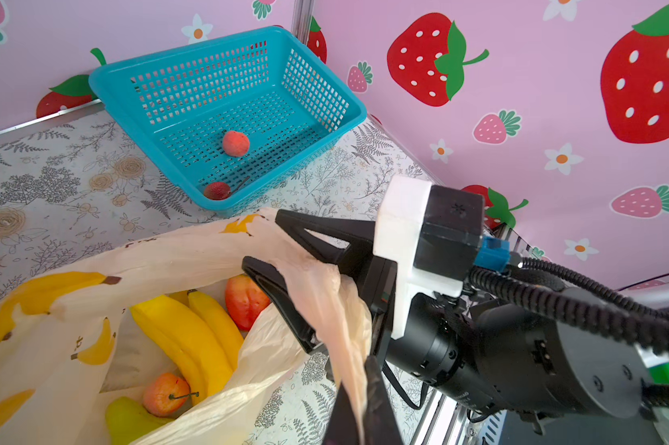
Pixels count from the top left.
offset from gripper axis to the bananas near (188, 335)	Left by 0.206 m / down by 0.176 m
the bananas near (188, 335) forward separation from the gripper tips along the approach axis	0.170 m
